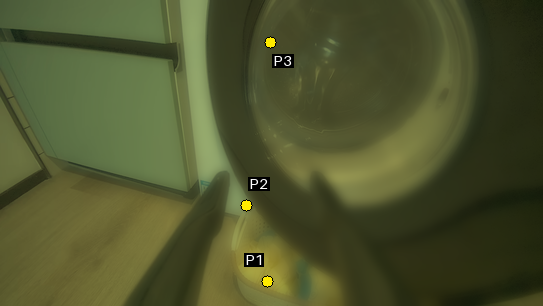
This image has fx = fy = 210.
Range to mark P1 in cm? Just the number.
47.1
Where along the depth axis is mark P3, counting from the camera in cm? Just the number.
37.0
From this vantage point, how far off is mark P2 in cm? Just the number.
61.9
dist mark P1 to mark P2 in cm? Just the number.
21.0
